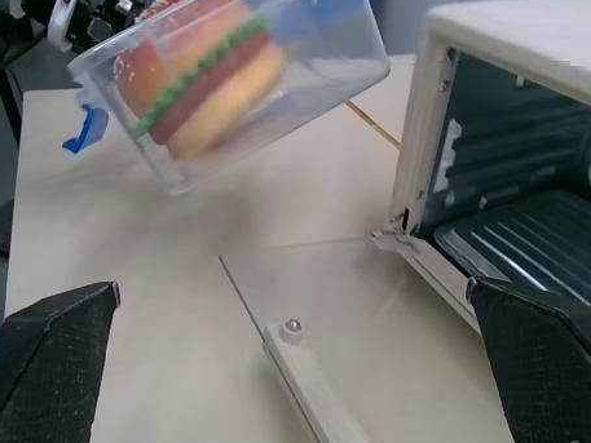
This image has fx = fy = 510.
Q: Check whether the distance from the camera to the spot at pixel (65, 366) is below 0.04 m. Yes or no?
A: No.
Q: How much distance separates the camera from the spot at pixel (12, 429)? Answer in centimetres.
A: Roughly 5.8 cm.
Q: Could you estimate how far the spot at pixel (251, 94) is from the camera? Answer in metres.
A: Roughly 0.271 m.
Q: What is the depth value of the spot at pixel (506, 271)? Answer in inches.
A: Roughly 13.2 in.
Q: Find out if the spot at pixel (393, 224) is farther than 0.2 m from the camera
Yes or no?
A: Yes.
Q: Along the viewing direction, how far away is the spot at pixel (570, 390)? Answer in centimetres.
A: Roughly 7.1 cm.
